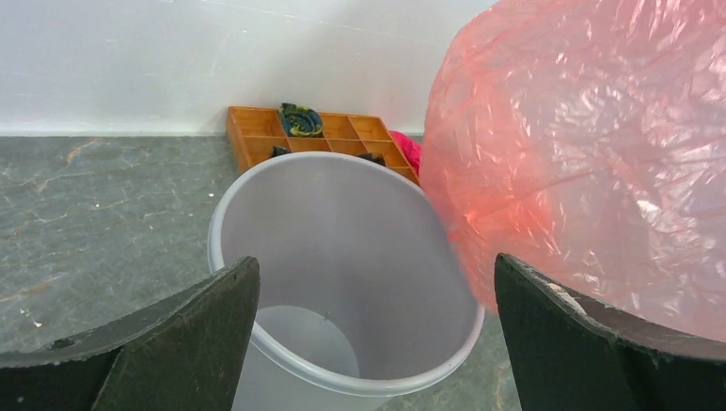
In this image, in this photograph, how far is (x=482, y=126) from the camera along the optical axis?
0.24 metres

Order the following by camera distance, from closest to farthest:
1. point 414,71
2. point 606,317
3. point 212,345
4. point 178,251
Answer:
point 606,317, point 212,345, point 178,251, point 414,71

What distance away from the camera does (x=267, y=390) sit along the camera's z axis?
317 mm

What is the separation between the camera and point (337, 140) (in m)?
0.83

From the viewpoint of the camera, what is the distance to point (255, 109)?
2.648 feet

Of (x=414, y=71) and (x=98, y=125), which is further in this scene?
(x=414, y=71)

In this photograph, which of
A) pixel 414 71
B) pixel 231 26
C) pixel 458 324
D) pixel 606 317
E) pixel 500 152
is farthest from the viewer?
pixel 414 71

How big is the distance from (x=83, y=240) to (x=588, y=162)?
600mm

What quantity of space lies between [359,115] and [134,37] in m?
0.47

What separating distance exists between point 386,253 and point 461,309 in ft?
0.42

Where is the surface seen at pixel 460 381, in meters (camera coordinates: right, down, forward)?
(0.149, 0.268, 0.605)

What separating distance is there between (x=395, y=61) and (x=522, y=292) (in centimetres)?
84.4

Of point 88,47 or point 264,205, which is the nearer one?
point 264,205

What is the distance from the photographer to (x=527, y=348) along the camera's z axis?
0.371 ft

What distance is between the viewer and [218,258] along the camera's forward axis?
0.29 m

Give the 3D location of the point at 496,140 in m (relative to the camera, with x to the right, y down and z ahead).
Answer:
(0.079, -0.039, 0.239)

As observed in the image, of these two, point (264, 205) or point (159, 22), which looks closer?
point (264, 205)

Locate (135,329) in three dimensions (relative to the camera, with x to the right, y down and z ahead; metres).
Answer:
(-0.047, 0.026, 0.084)

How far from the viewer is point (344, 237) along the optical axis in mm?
471

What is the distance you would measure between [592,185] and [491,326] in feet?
1.78

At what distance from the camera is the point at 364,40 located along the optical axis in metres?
0.81

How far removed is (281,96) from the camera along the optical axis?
82.1 centimetres

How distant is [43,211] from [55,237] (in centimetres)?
4.9
